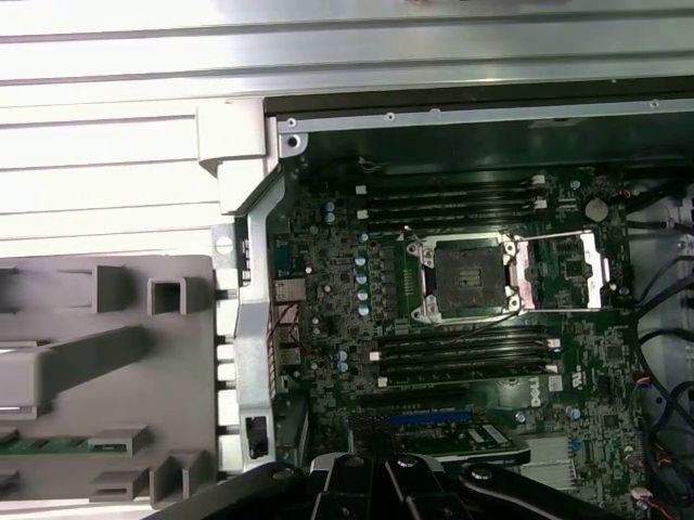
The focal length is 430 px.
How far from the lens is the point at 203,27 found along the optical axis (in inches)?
15.26

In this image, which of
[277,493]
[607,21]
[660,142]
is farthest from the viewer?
[607,21]

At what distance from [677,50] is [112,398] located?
59.9 cm

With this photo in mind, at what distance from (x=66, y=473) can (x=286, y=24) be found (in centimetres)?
44.2

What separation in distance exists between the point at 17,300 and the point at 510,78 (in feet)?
1.579

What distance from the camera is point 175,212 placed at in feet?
1.254

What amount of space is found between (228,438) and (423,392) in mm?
175

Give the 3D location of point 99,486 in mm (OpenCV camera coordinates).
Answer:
(-199, 180, 344)

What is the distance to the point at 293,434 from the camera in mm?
270

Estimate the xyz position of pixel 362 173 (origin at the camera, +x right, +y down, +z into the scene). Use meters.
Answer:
(0.015, -0.075, 0.355)

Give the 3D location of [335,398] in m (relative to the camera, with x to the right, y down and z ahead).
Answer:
(-0.008, 0.112, 0.360)

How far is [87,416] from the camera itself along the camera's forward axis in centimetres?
36.8

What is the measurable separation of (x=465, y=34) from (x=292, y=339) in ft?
1.036

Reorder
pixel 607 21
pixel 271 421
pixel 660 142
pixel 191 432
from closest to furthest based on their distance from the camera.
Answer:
pixel 271 421, pixel 660 142, pixel 191 432, pixel 607 21

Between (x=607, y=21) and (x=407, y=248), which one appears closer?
(x=407, y=248)

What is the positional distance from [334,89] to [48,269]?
0.299 meters

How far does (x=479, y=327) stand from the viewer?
363 millimetres

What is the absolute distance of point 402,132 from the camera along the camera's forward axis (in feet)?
0.760

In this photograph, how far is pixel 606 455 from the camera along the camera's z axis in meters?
0.365

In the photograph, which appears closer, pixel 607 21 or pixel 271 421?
pixel 271 421

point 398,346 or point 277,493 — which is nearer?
point 277,493

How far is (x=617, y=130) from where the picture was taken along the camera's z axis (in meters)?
0.257

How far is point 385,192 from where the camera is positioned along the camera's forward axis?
362 millimetres
